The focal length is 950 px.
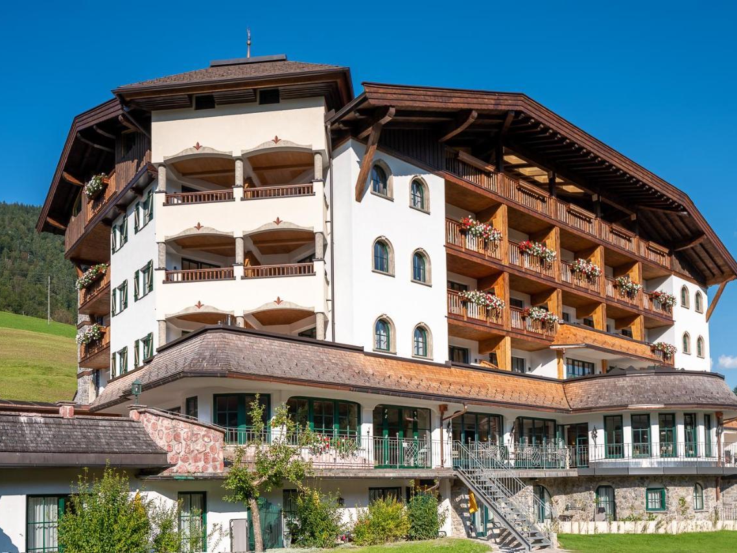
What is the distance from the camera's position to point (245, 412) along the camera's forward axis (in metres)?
28.9

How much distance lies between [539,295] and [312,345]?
17.3 metres

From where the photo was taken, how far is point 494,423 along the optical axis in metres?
38.6

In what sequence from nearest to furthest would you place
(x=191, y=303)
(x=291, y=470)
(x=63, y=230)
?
(x=291, y=470) < (x=191, y=303) < (x=63, y=230)

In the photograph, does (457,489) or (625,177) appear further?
(625,177)

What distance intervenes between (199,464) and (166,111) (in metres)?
14.8

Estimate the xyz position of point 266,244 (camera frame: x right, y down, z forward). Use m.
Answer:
(-3.85, -1.22, 35.84)

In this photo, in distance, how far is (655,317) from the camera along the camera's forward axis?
51.1 metres

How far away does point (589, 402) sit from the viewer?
4037cm

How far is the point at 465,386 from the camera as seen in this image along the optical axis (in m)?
35.4

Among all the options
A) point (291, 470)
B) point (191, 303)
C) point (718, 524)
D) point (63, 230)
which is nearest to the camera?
point (291, 470)

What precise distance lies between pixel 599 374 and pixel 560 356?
2813 mm

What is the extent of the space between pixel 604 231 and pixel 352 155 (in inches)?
717

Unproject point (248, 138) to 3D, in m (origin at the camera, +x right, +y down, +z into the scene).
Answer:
(-4.29, -4.94, 34.12)

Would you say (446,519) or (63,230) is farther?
(63,230)

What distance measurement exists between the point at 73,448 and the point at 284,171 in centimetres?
1682

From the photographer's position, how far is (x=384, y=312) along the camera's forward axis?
3441 cm

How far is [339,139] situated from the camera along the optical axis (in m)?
34.6

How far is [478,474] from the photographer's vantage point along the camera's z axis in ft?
113

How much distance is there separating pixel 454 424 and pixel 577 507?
314 inches

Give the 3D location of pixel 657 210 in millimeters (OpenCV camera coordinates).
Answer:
(15242, -3486, 50455)

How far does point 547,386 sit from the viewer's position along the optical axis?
133ft

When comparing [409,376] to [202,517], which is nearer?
[202,517]
